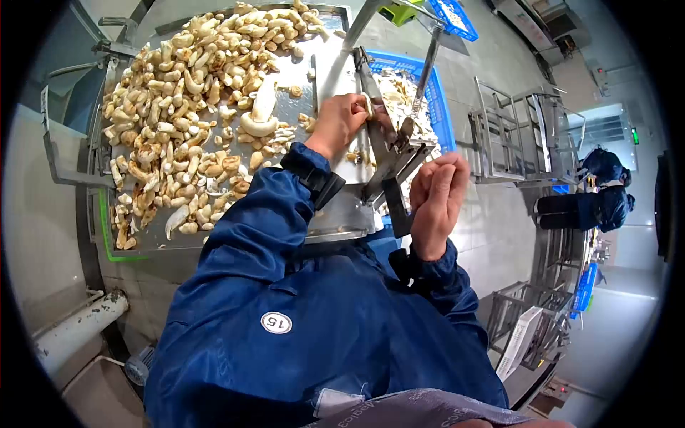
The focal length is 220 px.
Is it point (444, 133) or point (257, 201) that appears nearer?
point (257, 201)

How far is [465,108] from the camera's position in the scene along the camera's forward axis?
4.905 feet

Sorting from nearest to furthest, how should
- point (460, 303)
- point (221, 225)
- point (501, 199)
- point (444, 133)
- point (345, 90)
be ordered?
point (221, 225) → point (460, 303) → point (345, 90) → point (444, 133) → point (501, 199)

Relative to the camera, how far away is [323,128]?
13.33 inches

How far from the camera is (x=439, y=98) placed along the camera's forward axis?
682 millimetres

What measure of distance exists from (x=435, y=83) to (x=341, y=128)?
617 millimetres

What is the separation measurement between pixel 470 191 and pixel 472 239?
1.238 ft

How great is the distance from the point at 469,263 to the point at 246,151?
1725 millimetres

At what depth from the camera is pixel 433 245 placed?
26.1cm

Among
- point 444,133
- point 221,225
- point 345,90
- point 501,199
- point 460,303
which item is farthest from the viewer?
point 501,199

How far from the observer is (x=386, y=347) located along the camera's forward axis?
18.6cm

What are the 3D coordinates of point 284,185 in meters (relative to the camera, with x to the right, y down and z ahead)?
(-0.069, -0.029, 0.289)

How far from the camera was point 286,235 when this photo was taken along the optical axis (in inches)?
12.11

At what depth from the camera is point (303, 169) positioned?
32.0 centimetres

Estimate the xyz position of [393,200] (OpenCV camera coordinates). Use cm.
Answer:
(9.6, -1.0, 36.6)

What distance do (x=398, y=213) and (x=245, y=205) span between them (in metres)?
0.238

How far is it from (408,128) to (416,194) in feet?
0.358

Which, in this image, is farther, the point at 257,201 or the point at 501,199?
the point at 501,199

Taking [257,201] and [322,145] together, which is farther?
[322,145]

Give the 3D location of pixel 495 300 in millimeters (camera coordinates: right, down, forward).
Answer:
(1508, 890, 1539)

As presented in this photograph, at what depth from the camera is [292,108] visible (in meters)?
0.403

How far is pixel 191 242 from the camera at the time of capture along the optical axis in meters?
0.338

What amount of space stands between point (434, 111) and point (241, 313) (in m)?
0.868
